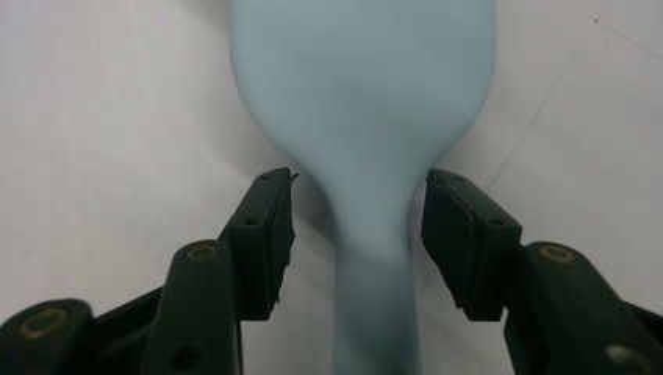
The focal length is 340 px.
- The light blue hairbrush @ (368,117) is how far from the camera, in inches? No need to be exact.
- about 3 inches
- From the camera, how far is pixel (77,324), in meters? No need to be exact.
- about 0.05 meters
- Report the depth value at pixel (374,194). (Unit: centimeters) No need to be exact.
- about 9 centimeters
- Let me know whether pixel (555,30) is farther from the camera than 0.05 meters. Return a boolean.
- true
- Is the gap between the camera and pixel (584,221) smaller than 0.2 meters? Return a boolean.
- true
